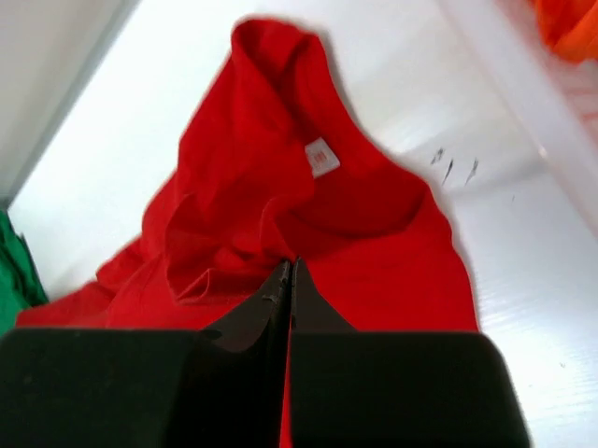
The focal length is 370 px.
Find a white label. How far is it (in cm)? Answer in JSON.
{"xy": [322, 158], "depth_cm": 26.3}
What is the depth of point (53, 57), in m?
0.422
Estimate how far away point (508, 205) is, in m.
0.209
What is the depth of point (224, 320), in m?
0.087
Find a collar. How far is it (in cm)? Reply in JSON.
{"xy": [355, 201], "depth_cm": 25.2}
